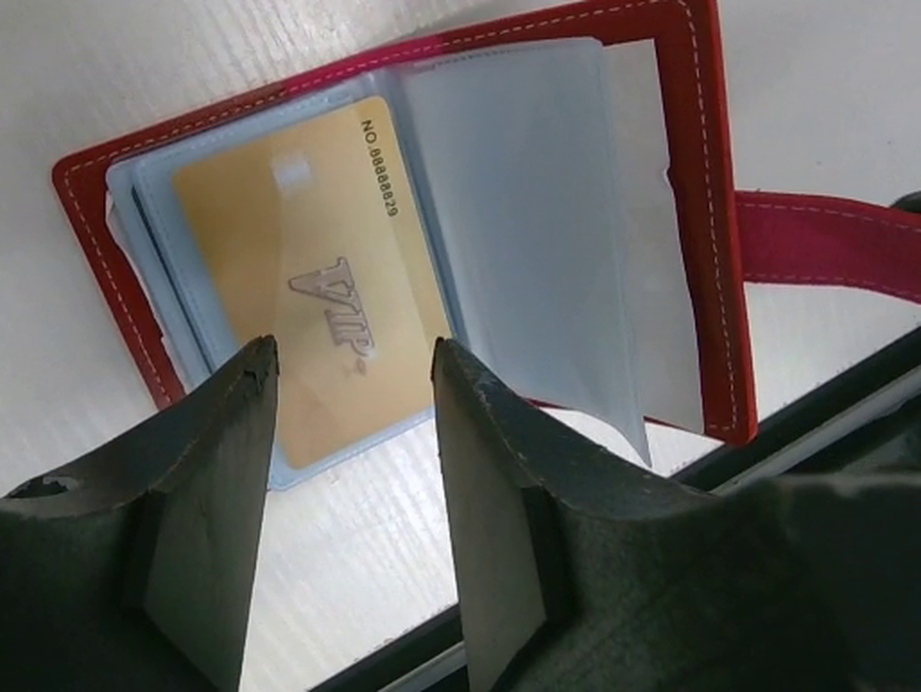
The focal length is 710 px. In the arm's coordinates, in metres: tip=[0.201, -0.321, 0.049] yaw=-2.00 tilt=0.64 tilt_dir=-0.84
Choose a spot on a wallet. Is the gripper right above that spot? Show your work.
Wallet: at (509, 185)
Going straight down, the gripper lands at: (319, 306)
Gap right in the picture ≈ 0.041 m
Gap up in the picture ≈ 0.031 m
Picture right, in the arm's axes = (cos(yaw), sin(yaw)) = (cos(-2.00), sin(-2.00)) = (-0.416, -0.909)
Picture up, in the arm's axes = (-sin(yaw), cos(yaw)) = (0.909, -0.416)
Move = gap right · picture right + gap up · picture up = 0.041 · (-0.416, -0.909) + 0.031 · (0.909, -0.416) = (0.011, -0.050) m
Target = tip + move = (0.201, -0.321) + (0.011, -0.050) = (0.212, -0.371) m
Distance to move = √(0.011² + (-0.050)²) = 0.051 m
Lined up (within 0.02 m)? 0.051 ≥ 0.02, so no
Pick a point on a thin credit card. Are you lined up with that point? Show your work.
Thin credit card: at (303, 217)
Going straight down, the gripper lands at: (319, 306)
Gap right in the picture ≈ -0.004 m
Gap up in the picture ≈ 0.023 m
Picture right, in the arm's axes = (cos(yaw), sin(yaw)) = (cos(-2.00), sin(-2.00)) = (-0.416, -0.909)
Picture up, in the arm's axes = (-sin(yaw), cos(yaw)) = (0.909, -0.416)
Move = gap right · picture right + gap up · picture up = -0.004 · (-0.416, -0.909) + 0.023 · (0.909, -0.416) = (0.023, -0.006) m
Target = tip + move = (0.201, -0.321) + (0.023, -0.006) = (0.224, -0.327) m
Distance to move = √(0.023² + (-0.006)²) = 0.024 m
Lined up (within 0.02 m)? 0.024 ≥ 0.02, so no
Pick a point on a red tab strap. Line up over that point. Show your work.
Red tab strap: at (796, 239)
Going straight down, the gripper lands at: (319, 306)
Gap right in the picture ≈ 0.080 m
Gap up in the picture ≈ 0.027 m
Picture right, in the arm's axes = (cos(yaw), sin(yaw)) = (cos(-2.00), sin(-2.00)) = (-0.416, -0.909)
Picture up, in the arm's axes = (-sin(yaw), cos(yaw)) = (0.909, -0.416)
Move = gap right · picture right + gap up · picture up = 0.080 · (-0.416, -0.909) + 0.027 · (0.909, -0.416) = (-0.009, -0.084) m
Target = tip + move = (0.201, -0.321) + (-0.009, -0.084) = (0.192, -0.405) m
Distance to move = √((-0.009)² + (-0.084)²) = 0.084 m
Already lined up (within 0.02 m)? 0.084 ≥ 0.02, so no
